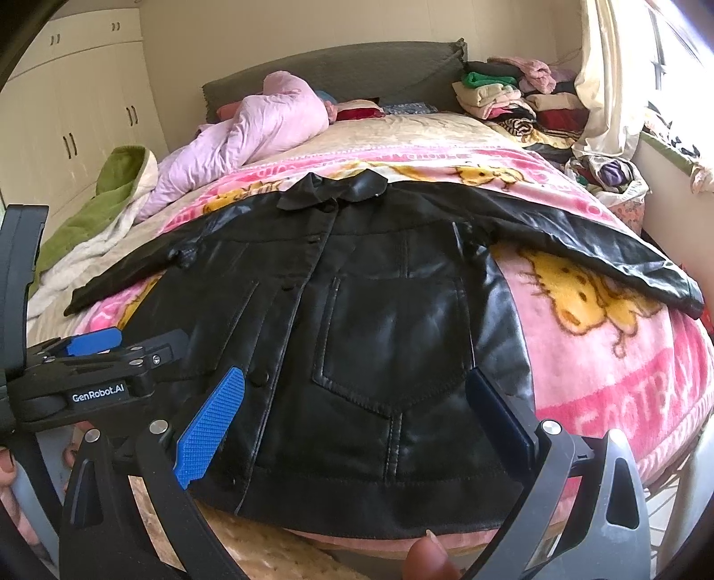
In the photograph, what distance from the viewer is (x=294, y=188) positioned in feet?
1.60

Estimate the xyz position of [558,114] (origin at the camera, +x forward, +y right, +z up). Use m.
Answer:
(1.049, 1.246, 1.089)

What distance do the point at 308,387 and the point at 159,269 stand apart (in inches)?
14.40

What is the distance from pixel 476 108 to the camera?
129.1 cm

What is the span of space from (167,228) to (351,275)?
50.7 cm

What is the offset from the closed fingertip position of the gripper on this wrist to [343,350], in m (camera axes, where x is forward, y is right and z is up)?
(0.096, -0.011, -0.012)

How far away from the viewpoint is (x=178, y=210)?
28.27 inches

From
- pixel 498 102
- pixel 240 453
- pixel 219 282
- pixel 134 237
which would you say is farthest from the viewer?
pixel 498 102

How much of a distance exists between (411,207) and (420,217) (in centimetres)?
3.3

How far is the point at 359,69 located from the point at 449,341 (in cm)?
210.4

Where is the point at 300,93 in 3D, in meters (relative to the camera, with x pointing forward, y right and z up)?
(0.976, -0.246, 0.894)

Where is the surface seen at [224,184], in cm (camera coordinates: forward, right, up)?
(66.1, -36.5, 30.3)

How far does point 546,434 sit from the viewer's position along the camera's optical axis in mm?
57

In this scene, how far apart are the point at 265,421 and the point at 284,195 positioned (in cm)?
41.4

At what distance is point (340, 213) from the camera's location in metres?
0.42

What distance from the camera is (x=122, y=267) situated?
1.382 ft

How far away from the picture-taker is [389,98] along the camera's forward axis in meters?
1.61

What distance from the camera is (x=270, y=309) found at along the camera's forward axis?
0.27 meters

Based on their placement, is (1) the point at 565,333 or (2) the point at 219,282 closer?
(1) the point at 565,333

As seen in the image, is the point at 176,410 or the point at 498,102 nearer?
the point at 176,410

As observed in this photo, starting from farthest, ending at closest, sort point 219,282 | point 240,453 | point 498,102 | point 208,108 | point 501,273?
point 208,108
point 498,102
point 219,282
point 501,273
point 240,453

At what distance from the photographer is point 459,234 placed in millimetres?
321

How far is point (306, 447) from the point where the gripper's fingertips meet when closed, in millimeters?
93

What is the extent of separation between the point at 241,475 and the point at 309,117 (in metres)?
1.27

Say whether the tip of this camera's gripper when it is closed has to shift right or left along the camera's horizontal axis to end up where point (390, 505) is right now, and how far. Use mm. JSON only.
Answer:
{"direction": "right", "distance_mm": 21}

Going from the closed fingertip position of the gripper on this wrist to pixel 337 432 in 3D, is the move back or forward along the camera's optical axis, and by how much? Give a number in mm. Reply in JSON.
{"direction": "forward", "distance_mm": 48}
